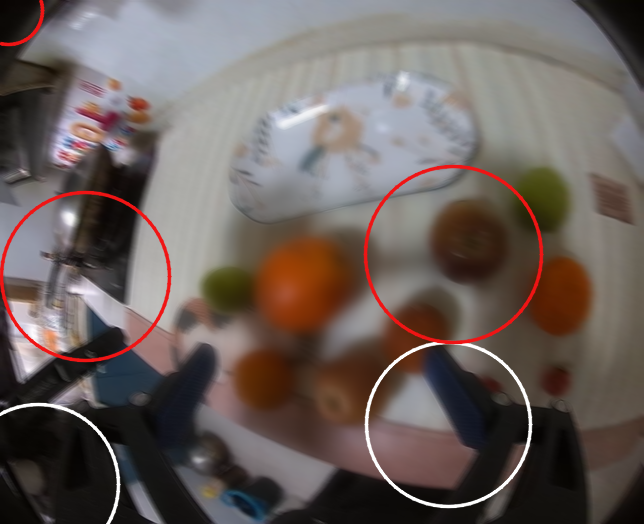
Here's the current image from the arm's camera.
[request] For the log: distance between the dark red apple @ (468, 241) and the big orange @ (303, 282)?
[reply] approx. 12.3 cm
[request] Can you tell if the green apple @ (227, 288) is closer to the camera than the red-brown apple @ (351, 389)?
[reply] no
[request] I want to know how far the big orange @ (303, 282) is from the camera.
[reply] approx. 18.6 cm
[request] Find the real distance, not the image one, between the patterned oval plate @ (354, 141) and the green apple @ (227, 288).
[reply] approx. 21.1 cm
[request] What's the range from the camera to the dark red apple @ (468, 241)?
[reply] approx. 14.5 cm
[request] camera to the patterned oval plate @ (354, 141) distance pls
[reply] approx. 24.5 cm
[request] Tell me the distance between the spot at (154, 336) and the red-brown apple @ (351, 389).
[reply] approx. 37.3 cm
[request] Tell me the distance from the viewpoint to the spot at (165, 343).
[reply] approx. 34.5 cm
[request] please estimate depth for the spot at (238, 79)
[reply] approx. 34.1 cm
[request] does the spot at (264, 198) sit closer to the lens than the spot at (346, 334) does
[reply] no
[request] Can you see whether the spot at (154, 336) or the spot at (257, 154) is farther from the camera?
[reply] the spot at (154, 336)
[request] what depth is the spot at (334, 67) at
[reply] approx. 28.5 cm
